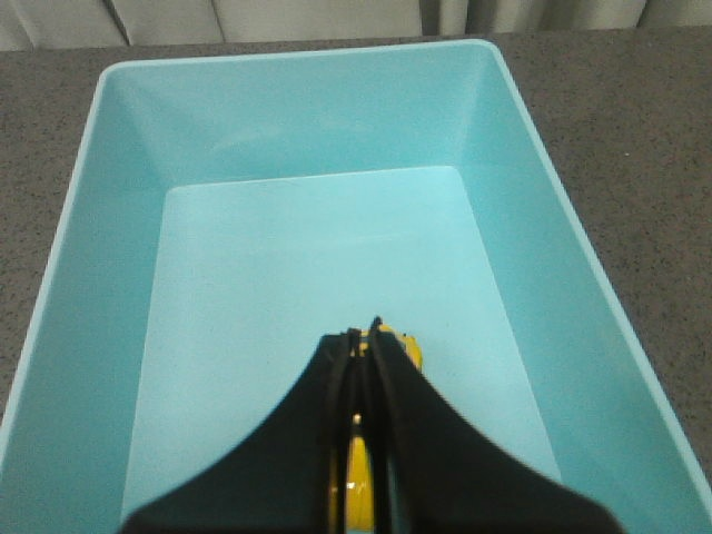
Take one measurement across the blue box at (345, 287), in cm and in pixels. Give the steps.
True size ≈ 23.9 cm
Edge pixels: (41, 287), (611, 287)
Size in the image = 611 - 41 = 570 px
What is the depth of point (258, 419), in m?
0.295
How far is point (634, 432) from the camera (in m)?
0.214
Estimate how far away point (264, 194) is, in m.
0.397
